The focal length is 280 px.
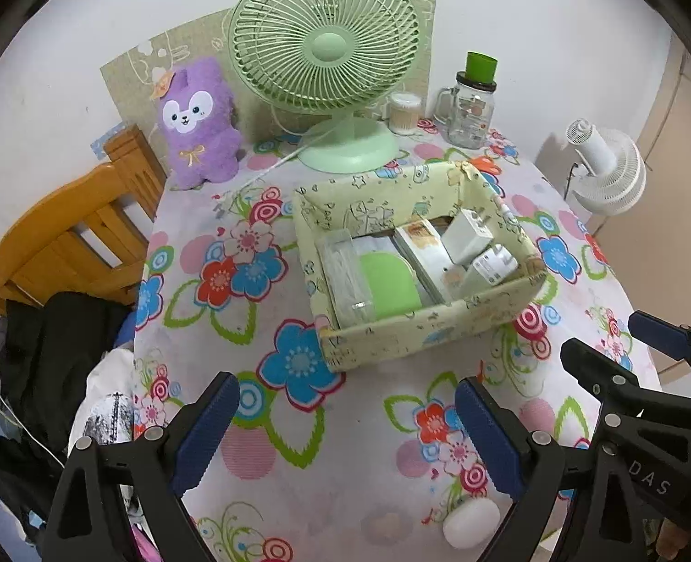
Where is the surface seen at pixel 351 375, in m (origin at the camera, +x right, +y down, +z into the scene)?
(0.006, 0.089, 0.254)

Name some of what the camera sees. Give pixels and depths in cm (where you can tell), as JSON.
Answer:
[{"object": "wooden chair", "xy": [63, 247]}, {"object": "black bag", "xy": [54, 343]}, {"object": "glass jar", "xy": [473, 105]}, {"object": "purple plush", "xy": [198, 123], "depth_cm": 33.7}, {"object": "yellow-green patterned storage box", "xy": [416, 339], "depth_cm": 21.1}, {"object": "swab tub", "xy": [405, 113], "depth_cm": 43.3}]

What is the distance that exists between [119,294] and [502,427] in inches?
36.33

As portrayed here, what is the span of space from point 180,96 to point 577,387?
665 mm

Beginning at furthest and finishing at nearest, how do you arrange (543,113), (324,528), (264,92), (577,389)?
(543,113)
(264,92)
(577,389)
(324,528)

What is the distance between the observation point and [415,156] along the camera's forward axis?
1.413ft

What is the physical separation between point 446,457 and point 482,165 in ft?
1.46

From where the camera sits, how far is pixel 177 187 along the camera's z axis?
42.9 centimetres

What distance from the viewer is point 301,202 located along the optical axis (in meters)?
0.24

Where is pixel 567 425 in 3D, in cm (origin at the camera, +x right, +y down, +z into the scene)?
(24.3, 15.2, 20.3)

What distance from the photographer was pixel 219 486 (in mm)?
197

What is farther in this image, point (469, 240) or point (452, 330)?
point (469, 240)

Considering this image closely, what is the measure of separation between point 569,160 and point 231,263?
3.553 feet

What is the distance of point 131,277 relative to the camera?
23.76 inches

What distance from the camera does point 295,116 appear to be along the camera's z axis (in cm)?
46.4

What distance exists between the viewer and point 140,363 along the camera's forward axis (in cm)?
26.3

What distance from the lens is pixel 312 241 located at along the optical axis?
231mm

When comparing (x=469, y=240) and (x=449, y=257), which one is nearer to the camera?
(x=469, y=240)
